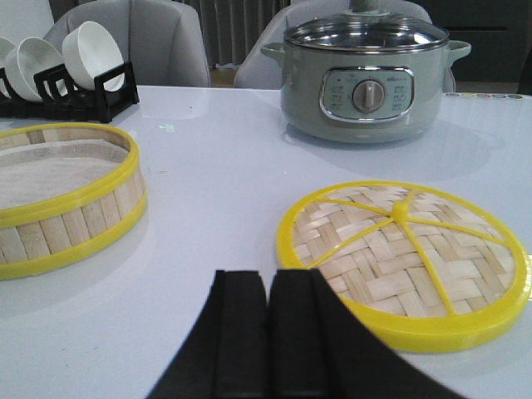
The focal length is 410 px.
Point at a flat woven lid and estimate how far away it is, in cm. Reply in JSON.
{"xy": [406, 258], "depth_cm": 32.7}
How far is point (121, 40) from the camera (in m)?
1.04
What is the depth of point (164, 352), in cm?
29.7
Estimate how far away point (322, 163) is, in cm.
55.7
